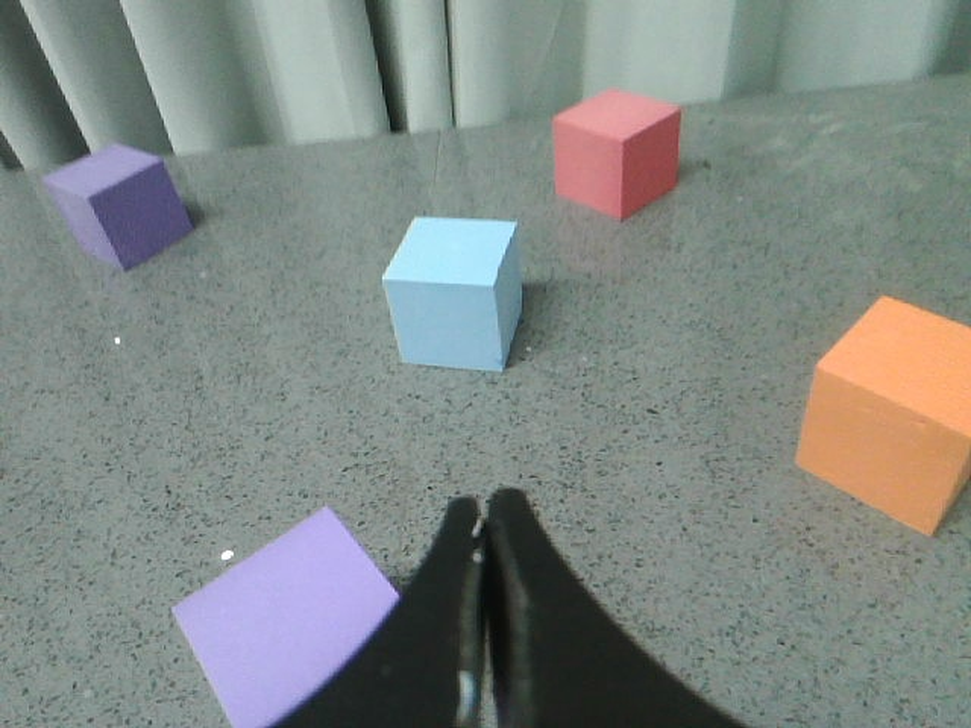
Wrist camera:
If a text caption were centered exactly between the purple cube @ 116,196 and the orange cube @ 888,410, on which side of the caption would the purple cube @ 116,196 be: right or left?
left
If the photo is flipped horizontally, on which side of the orange cube @ 888,410 would the pebbly-textured sky-blue foam cube @ 452,279 appear: left or right?
right
To approach the purple cube @ 116,196 from the side facing the pebbly-textured sky-blue foam cube @ 452,279, do I come in from the right or left, in the camera view?
right
Scanning this photo from bottom to top, which do you reach first, the orange cube @ 888,410 or the pebbly-textured sky-blue foam cube @ 452,279?
the orange cube
